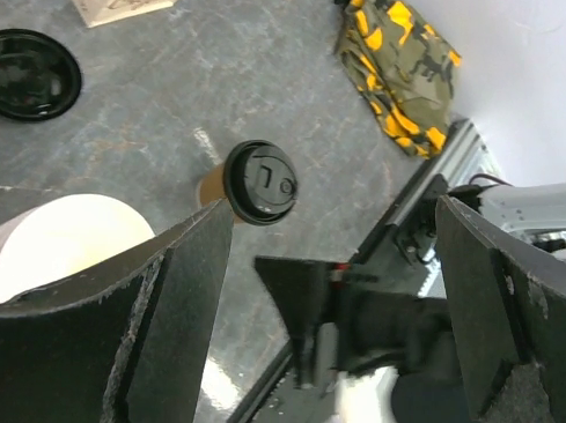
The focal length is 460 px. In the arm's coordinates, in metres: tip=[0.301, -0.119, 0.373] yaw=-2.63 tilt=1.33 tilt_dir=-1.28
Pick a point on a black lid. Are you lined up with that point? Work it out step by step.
Black lid: pixel (22, 74)
Going straight down, the gripper lands at: (71, 280)
Offset right in the picture ≈ -0.078 m
Offset up in the picture ≈ 0.180 m
Picture right, in the arm's axes = (cos(yaw), sin(yaw)) = (cos(-2.63), sin(-2.63)) = (-0.872, -0.490)
Picture up, in the arm's axes = (-sin(yaw), cos(yaw)) = (0.490, -0.872)
Move = offset right * picture right + offset up * picture up = -0.078 * (-0.872, -0.490) + 0.180 * (0.490, -0.872) = (0.156, -0.119) m
Target = tip + move = (0.301, -0.119) + (0.156, -0.119) = (0.457, -0.238) m
Distance to move = sqrt(0.156^2 + (-0.119)^2) = 0.196 m
Lined up (within 0.02 m)? 0.196 >= 0.02, so no
